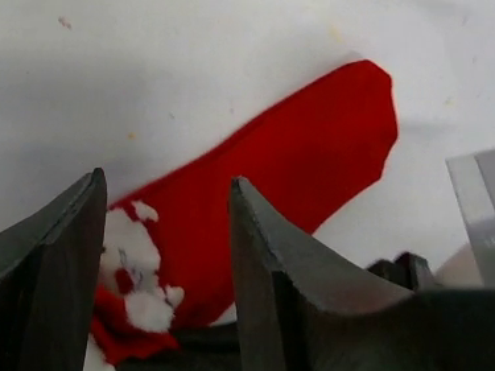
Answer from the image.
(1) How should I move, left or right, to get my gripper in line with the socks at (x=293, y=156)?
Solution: right
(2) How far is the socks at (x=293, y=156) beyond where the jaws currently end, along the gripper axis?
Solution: 86 millimetres
